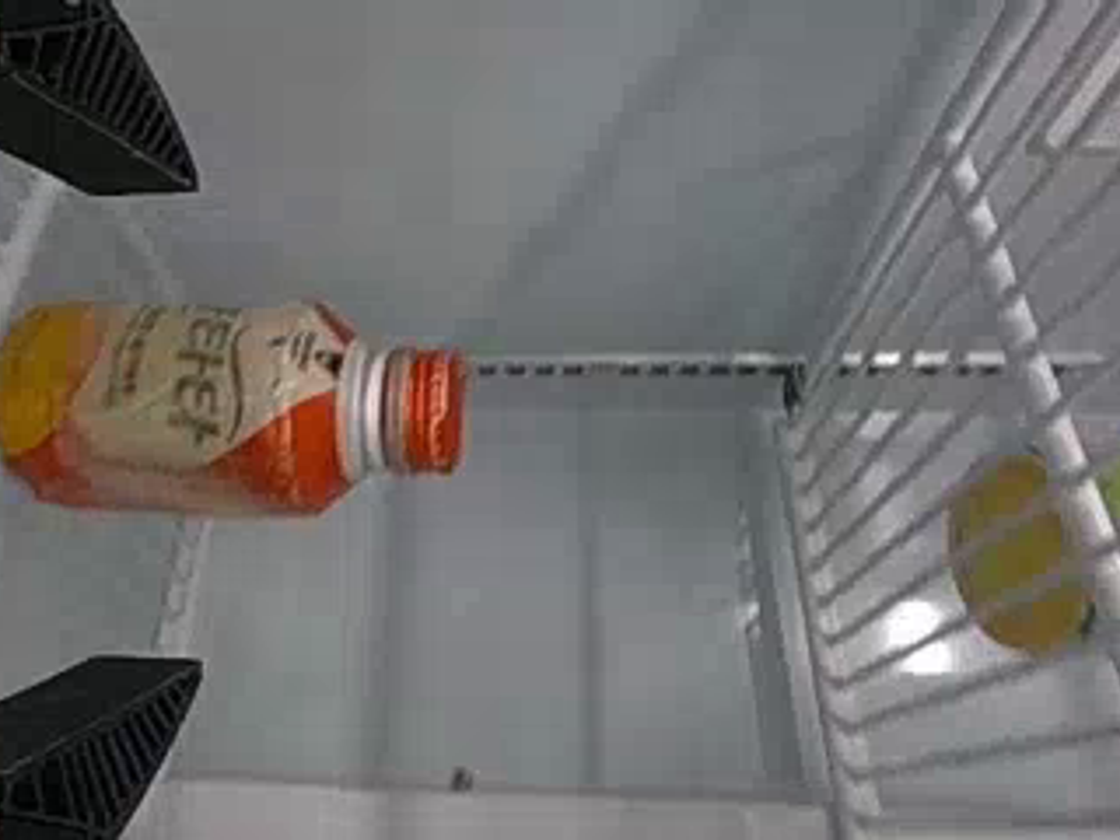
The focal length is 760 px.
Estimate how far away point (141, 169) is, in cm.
16.8
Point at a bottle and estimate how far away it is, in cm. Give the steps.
Location: (194, 411)
Opposite edges: (225, 309), (225, 512)
Apparent size = 512 - 309 = 203 px
True size: about 5.7 cm
Depth = focal length * true size / apparent size = 760 * 5.7 / 203 = 21.3 cm
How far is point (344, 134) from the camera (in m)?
0.255
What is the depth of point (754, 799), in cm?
31.0
